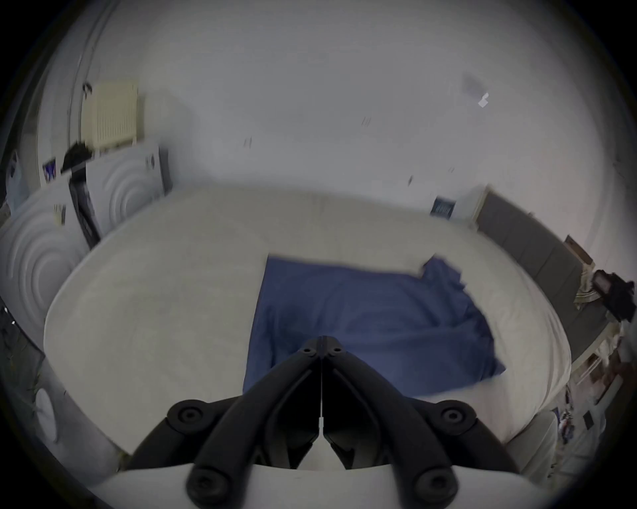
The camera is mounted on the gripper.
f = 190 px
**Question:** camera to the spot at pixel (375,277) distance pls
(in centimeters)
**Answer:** ~49.0 centimeters

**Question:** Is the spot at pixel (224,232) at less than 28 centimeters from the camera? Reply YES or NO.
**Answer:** NO

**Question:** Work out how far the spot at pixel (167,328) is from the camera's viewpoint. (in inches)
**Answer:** ~10.9 inches

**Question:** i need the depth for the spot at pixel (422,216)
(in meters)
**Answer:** ~0.986 meters

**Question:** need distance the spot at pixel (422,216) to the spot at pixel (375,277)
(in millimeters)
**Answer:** ~731 millimeters

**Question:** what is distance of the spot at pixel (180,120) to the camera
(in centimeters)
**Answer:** ~78.3 centimeters

